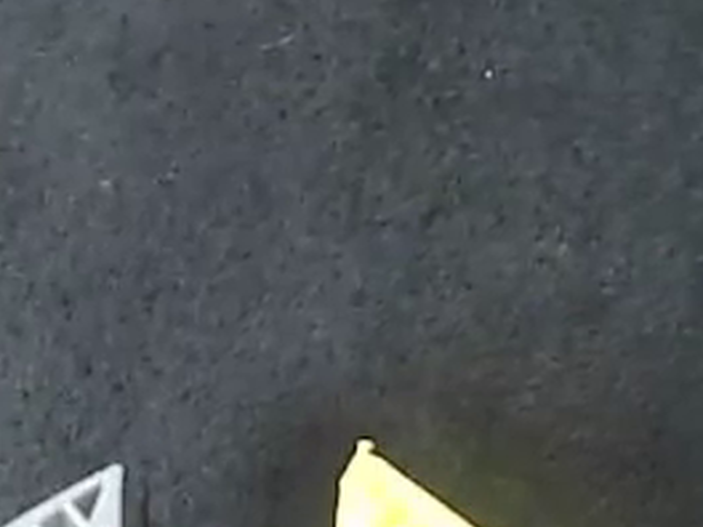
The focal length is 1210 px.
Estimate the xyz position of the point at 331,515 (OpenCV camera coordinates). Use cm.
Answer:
(-0.2, 3.0, 14.5)

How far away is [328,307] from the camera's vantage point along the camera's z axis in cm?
14.7

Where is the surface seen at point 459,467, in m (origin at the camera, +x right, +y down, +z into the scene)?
(0.013, 0.024, 0.146)

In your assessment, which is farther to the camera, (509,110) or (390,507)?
(509,110)

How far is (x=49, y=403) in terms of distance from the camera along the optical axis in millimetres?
146

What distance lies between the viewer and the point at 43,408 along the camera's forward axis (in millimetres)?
146

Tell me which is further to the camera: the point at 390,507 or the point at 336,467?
the point at 336,467

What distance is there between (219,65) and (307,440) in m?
0.047

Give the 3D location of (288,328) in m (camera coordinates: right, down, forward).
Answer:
(-0.008, 0.008, 0.147)

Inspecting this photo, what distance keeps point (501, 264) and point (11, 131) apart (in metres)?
0.062

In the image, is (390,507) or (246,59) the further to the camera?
(246,59)

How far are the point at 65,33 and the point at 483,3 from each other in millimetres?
51

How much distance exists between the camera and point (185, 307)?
0.147 metres

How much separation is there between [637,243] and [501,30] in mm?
30

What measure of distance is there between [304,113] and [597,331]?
43 mm

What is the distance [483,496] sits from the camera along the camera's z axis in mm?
146

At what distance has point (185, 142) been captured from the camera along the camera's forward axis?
0.149m

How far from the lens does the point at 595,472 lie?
0.146m

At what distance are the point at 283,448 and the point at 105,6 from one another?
0.194 feet

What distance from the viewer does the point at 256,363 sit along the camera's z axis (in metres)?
0.147

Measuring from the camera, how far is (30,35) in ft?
0.491
